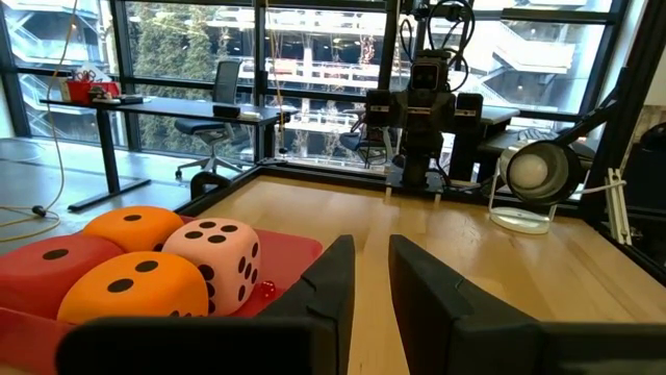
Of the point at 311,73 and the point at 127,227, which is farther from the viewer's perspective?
the point at 311,73

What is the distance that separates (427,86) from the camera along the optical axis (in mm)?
588

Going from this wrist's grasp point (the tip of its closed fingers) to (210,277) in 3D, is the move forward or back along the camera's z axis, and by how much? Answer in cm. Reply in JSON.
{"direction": "forward", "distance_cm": 19.5}

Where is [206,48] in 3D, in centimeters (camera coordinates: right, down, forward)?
(-132.2, -145.3, 341.5)

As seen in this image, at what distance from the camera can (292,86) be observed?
3333 mm

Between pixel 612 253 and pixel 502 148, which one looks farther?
pixel 502 148

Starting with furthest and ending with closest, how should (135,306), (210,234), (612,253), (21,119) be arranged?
(21,119) > (612,253) > (210,234) > (135,306)

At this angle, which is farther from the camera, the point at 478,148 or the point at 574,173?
the point at 478,148

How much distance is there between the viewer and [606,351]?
0.117 feet

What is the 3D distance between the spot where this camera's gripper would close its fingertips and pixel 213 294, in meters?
0.25

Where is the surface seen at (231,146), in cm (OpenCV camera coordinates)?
(-105.7, -45.2, 339.9)

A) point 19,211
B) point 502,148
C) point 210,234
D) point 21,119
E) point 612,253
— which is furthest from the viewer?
point 21,119

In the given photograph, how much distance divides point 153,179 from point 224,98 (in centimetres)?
105.0

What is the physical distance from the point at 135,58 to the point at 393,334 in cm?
417.4

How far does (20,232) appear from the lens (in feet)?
7.98

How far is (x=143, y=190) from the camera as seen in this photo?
10.381 feet

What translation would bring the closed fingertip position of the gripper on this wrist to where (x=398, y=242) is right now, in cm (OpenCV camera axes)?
(0.8, -0.4, -1.2)

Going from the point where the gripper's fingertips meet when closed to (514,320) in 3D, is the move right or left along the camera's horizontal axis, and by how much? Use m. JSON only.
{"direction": "right", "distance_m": 0.020}

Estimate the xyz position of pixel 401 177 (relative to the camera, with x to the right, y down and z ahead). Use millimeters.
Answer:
(160, -33, 836)

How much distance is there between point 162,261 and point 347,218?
0.42 metres

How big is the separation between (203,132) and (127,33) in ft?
4.95

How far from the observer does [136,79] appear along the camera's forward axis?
3.59 meters

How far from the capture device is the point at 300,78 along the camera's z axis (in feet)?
10.83

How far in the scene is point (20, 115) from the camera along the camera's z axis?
12.677ft

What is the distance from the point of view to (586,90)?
312.7cm

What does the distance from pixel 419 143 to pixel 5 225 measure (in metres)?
3.21

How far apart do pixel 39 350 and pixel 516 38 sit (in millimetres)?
3611
